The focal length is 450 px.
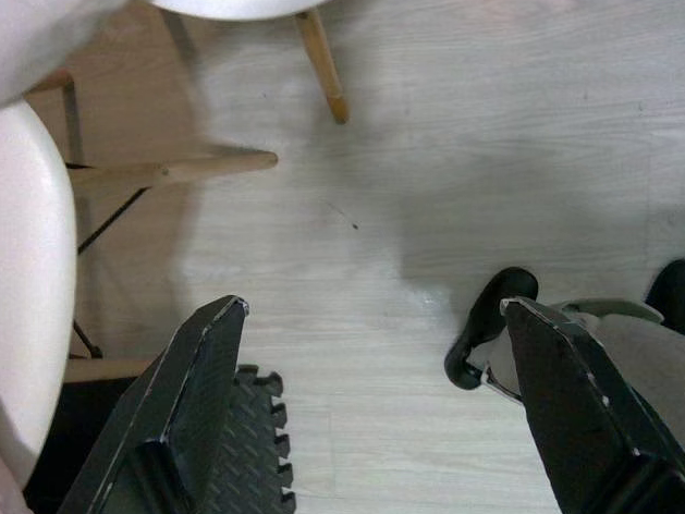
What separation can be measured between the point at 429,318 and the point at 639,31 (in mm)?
485

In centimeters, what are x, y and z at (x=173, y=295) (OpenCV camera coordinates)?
(-28.8, 6.6, 76.1)

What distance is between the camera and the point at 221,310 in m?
0.097

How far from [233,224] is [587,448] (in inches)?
26.96

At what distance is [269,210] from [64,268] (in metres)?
0.449

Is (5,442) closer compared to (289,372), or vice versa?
(5,442)

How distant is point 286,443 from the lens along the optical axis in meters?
0.742

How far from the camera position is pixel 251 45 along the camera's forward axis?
680 millimetres

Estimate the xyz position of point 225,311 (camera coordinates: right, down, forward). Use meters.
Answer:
(-0.025, 0.012, 0.097)

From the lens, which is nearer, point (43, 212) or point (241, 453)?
point (43, 212)

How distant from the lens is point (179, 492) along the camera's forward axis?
0.072 metres

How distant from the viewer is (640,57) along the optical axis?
58.9 centimetres

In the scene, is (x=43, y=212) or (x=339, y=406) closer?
(x=43, y=212)

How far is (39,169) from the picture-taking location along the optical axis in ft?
0.859

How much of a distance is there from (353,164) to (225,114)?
0.221 m

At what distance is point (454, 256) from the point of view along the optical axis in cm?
66.2

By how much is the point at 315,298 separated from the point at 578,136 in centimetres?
45.2

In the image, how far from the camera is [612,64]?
0.597 meters

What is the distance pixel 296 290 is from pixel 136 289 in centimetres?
29.9

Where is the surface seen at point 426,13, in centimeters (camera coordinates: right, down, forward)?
(12.0, -34.7, 62.6)

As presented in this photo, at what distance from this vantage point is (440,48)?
63.1 cm
